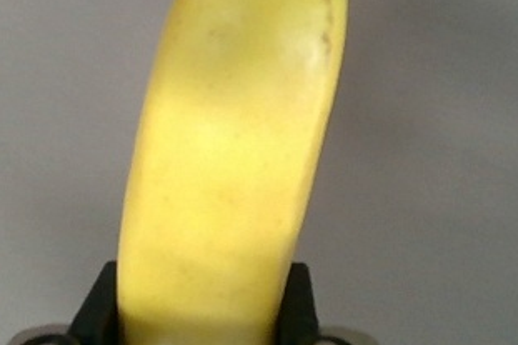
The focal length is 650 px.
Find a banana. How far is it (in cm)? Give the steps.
Location: (240, 95)
Edge pixels: (134, 157), (309, 190)
Size in the image = sqrt((309 - 134)**2 + (190 - 157)**2) = 178 px
Physical size ~ 3.3 cm
Depth = focal length * physical size / size in the image = 650 * 3.3 / 178 = 12.1 cm
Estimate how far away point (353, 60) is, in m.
0.216
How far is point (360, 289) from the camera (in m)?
0.238
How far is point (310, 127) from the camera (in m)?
0.115
